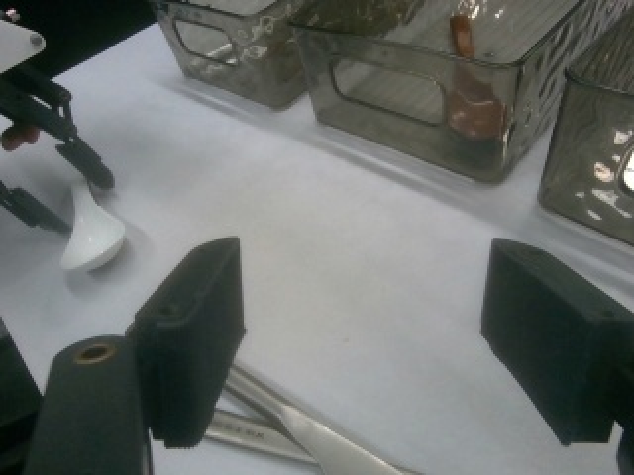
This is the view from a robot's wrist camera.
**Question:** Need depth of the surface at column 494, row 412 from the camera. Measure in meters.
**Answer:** 0.173 meters

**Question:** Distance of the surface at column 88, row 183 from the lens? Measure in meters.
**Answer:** 0.325 meters

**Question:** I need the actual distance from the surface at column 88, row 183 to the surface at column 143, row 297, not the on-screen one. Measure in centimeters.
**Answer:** 12.8 centimeters

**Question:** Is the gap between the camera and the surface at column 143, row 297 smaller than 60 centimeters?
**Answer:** yes

